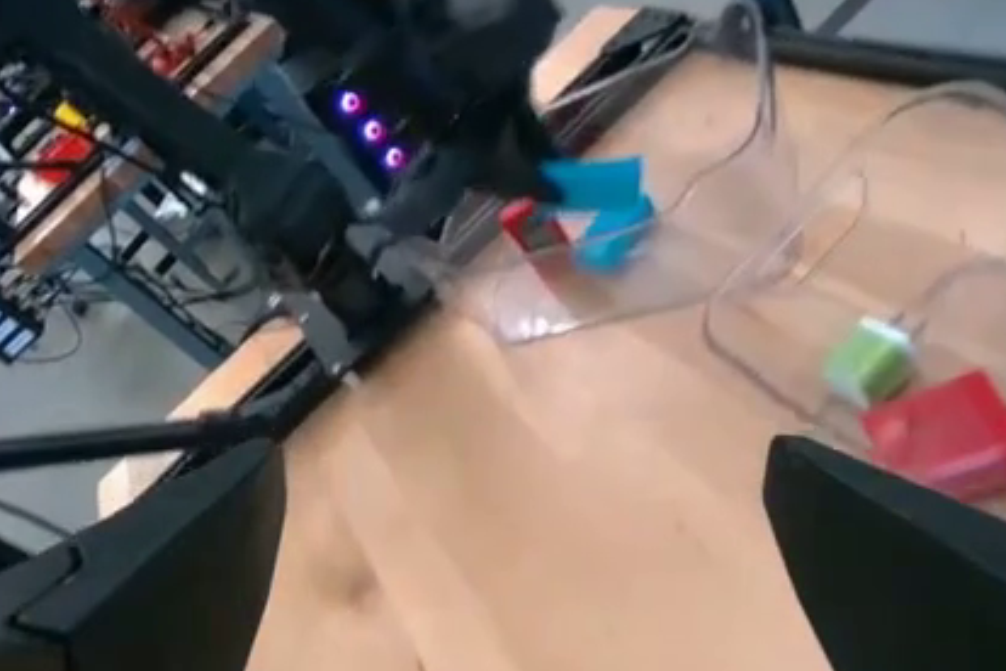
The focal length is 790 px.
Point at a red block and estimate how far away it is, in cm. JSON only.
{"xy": [946, 431], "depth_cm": 34.0}
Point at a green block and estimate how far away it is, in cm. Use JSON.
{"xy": [866, 370], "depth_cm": 37.7}
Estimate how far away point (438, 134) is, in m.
0.424
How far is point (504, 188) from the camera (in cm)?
48.6
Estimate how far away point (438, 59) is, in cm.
41.5
